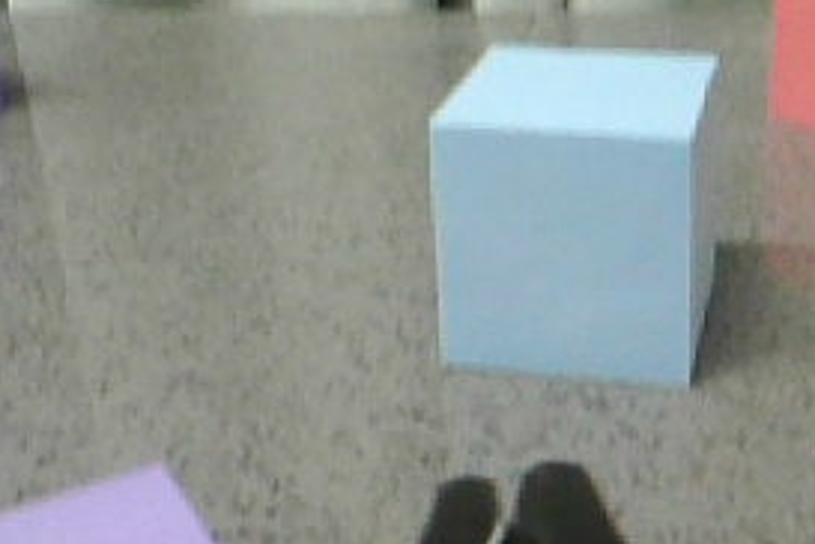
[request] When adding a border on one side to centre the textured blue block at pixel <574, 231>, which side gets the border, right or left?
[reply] right
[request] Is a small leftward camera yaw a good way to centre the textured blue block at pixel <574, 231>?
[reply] no
